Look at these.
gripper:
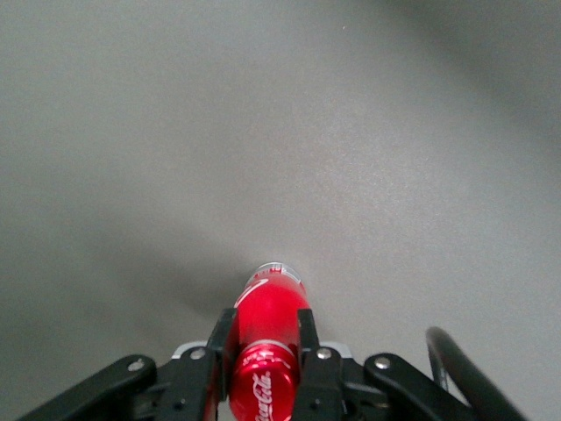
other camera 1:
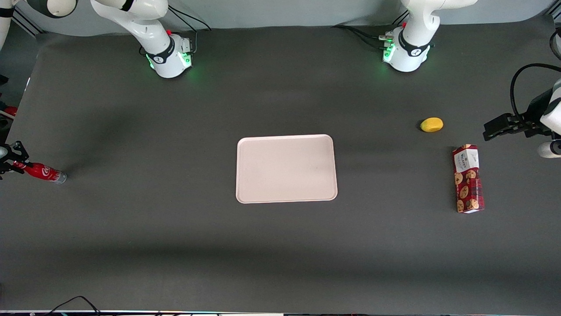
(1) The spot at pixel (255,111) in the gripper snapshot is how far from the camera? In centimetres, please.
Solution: about 30.5 centimetres
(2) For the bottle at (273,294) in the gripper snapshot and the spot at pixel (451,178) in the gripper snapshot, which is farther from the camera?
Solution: the spot at pixel (451,178) in the gripper snapshot
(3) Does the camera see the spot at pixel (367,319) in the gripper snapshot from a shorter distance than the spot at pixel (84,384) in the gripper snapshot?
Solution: no
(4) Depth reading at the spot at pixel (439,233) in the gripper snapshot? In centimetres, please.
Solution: about 30.9 centimetres
